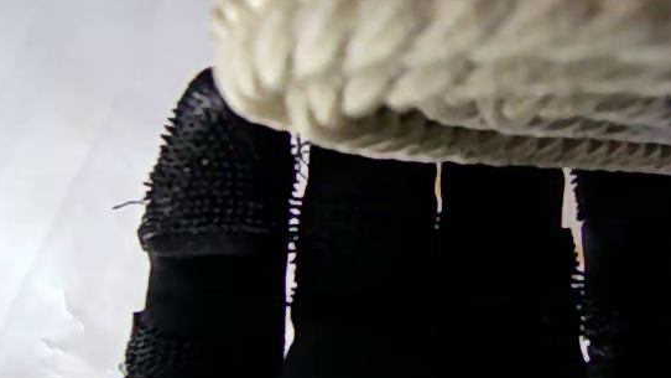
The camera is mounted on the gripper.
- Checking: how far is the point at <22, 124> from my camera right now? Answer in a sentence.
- From the viewpoint of this photo, the point at <22, 124> is 0.359 m away.
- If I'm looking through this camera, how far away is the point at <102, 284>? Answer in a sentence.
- Measured from the camera, the point at <102, 284> is 0.371 m away.
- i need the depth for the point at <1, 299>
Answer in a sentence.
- Seen from the camera, the point at <1, 299> lies at a depth of 0.361 m.
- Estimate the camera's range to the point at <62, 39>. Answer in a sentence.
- Relative to the camera, the point at <62, 39> sits at a depth of 0.361 m.
